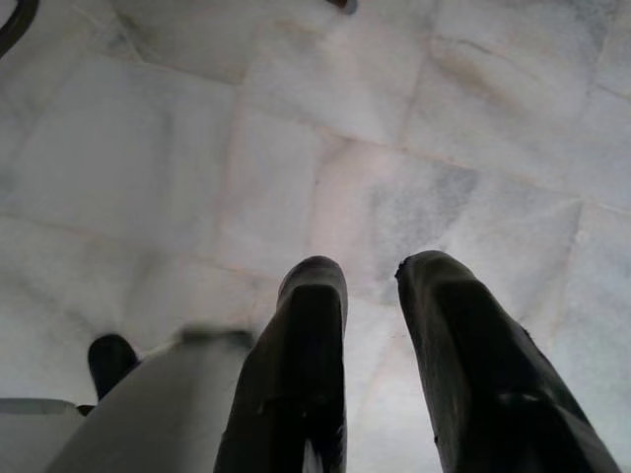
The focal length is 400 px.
From the camera's viewpoint, the closer of the surface at column 20, row 28 and the surface at column 551, row 282 is the surface at column 20, row 28.
The surface at column 117, row 277 is at a depth of 24.4 inches.
The picture puts the surface at column 366, row 384 at a depth of 24.9 inches.
Relative to the camera, the surface at column 185, row 194 sits at a depth of 24.8 inches.
The estimated depth of the surface at column 240, row 150 from the camera is 25.2 inches.
